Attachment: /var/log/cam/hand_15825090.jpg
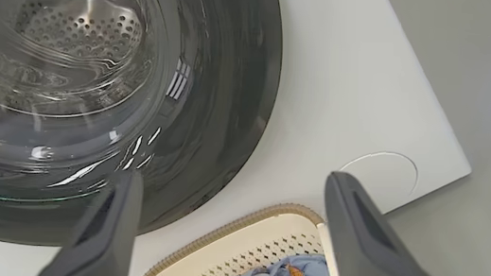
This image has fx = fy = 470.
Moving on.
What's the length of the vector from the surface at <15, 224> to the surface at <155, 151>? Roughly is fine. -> 175mm.
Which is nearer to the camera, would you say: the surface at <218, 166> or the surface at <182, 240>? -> The surface at <218, 166>.
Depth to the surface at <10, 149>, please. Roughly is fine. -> 468mm.
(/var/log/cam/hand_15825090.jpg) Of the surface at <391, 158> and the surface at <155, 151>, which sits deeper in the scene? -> The surface at <391, 158>.
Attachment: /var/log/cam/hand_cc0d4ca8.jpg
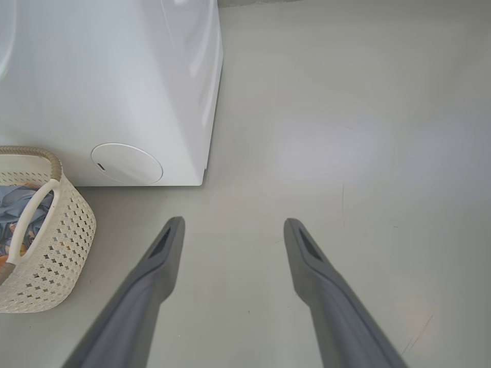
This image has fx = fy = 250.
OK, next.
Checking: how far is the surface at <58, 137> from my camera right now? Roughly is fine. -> 311mm.
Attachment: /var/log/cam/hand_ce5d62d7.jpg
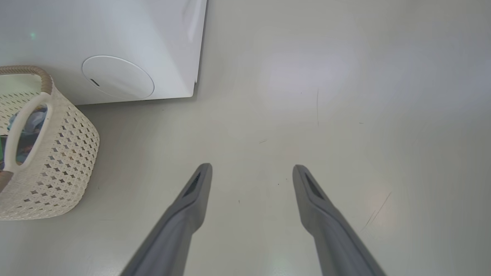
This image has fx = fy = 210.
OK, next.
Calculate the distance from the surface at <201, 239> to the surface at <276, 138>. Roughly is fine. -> 187mm.
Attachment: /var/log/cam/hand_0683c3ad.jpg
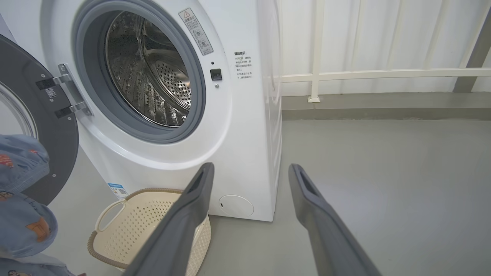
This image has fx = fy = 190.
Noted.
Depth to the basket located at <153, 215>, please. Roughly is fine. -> 591mm.
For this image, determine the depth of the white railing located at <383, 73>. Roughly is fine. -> 973mm.
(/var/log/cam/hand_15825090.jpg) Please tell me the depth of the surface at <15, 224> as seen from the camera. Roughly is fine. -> 470mm.
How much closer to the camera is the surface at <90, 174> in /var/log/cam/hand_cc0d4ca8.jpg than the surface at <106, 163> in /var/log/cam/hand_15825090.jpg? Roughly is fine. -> 75mm.
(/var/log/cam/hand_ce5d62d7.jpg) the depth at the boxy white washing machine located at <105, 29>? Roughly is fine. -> 238mm.
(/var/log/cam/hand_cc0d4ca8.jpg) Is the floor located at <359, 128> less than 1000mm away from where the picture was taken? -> Yes.
